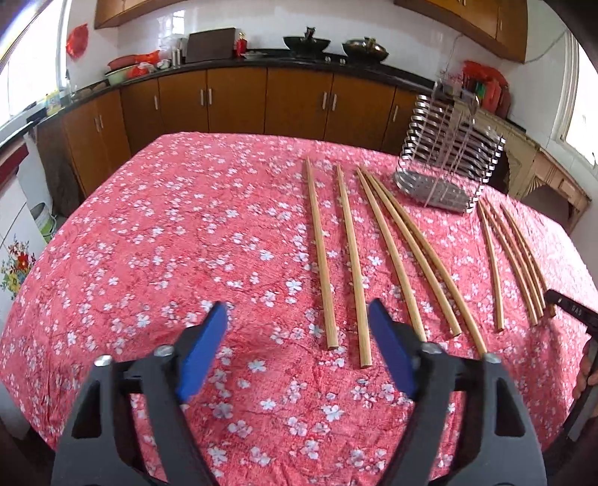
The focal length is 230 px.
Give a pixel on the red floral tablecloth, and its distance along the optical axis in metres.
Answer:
(150,243), 0.183 metres

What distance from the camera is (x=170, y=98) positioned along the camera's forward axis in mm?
1130

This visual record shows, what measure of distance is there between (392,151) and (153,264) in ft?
4.998

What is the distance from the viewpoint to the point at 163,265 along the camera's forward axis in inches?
6.64

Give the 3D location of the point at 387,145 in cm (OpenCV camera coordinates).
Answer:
(57.2, -62.9, 131.7)

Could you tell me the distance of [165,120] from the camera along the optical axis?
124.3 centimetres

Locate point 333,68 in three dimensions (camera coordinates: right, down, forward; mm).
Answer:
(193, -976, 1010)

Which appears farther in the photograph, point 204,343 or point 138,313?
point 138,313

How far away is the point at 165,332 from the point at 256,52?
1.914m

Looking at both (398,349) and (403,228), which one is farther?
(403,228)

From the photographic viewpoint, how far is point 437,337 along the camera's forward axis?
14.6 cm

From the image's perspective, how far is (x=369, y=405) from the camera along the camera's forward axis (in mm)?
112

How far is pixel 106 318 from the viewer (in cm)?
12.5

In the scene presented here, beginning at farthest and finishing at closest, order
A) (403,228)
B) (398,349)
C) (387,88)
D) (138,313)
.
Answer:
(387,88), (403,228), (138,313), (398,349)

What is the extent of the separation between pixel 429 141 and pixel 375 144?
1243 mm

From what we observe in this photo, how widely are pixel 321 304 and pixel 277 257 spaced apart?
2.13 inches

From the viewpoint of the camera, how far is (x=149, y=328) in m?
0.129
